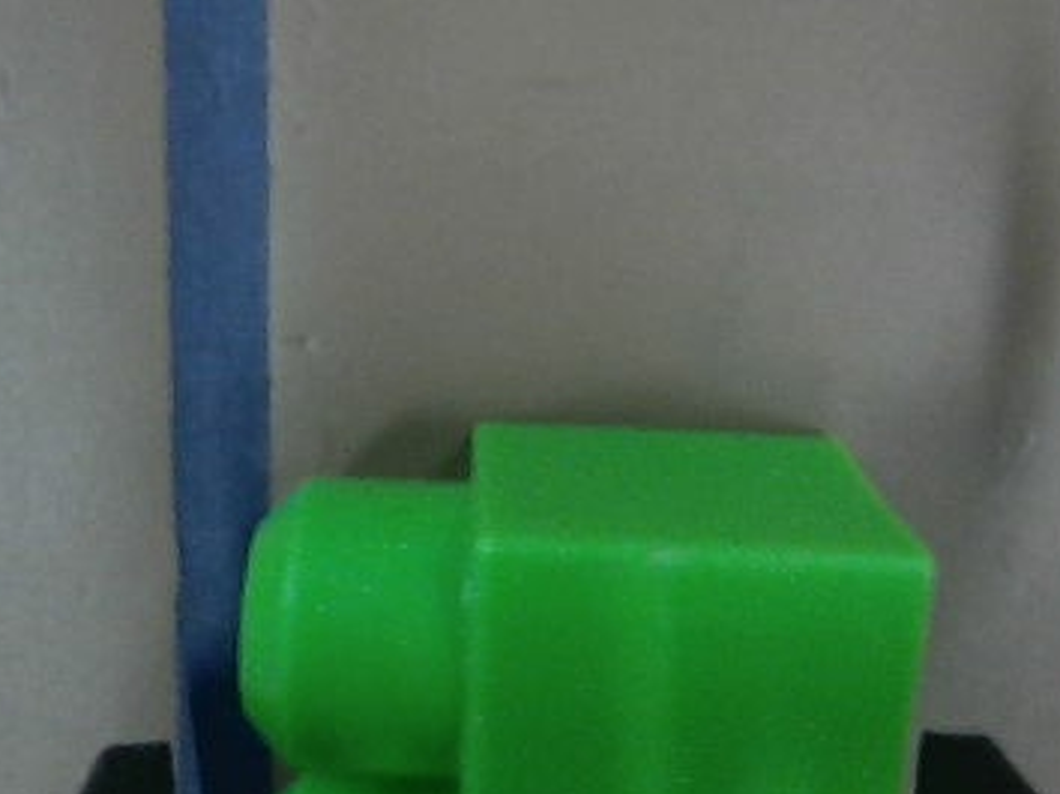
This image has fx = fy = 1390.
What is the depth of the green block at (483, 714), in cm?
12.0
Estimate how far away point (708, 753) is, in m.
0.116
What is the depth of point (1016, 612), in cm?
14.9
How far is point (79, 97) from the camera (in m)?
0.138
